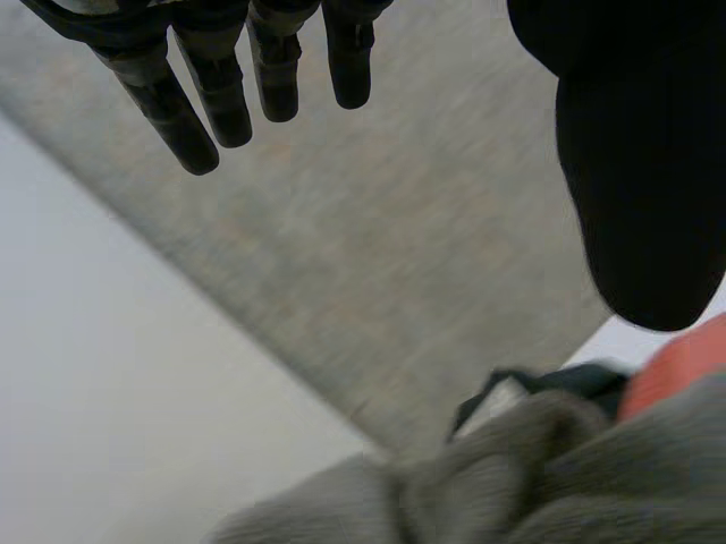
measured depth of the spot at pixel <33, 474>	0.48 m
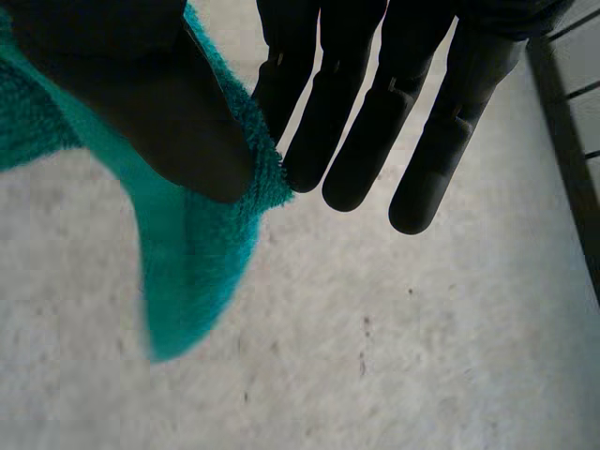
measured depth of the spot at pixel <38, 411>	0.40 m
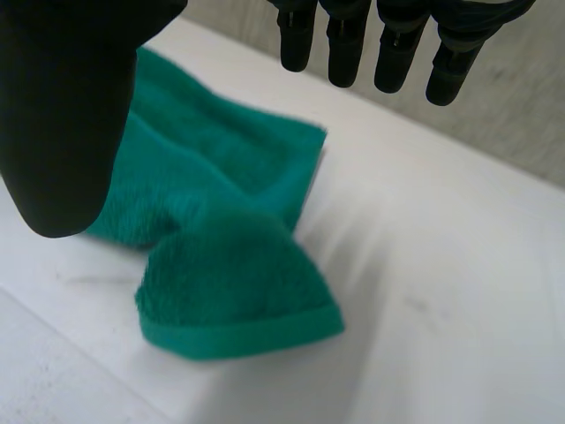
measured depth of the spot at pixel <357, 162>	0.41 m
